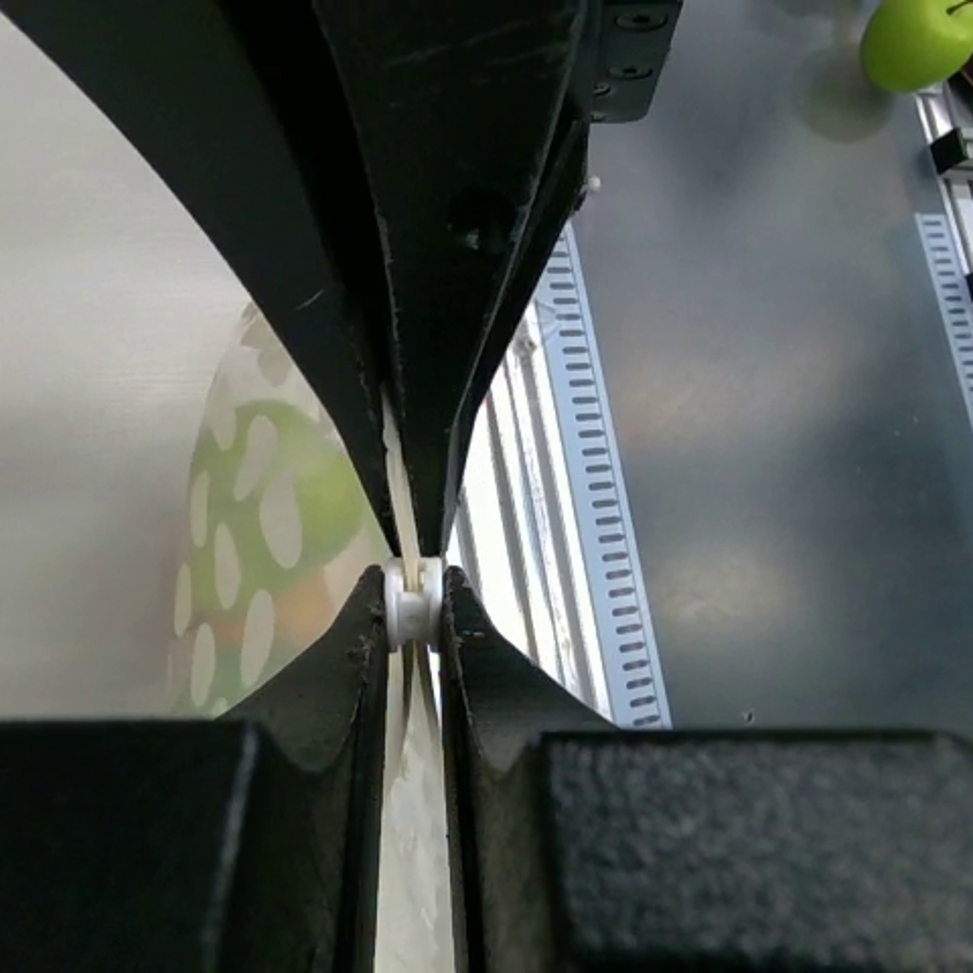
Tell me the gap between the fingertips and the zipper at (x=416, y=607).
The gap from the gripper tips to the zipper at (x=416, y=607) is around 20 millimeters.
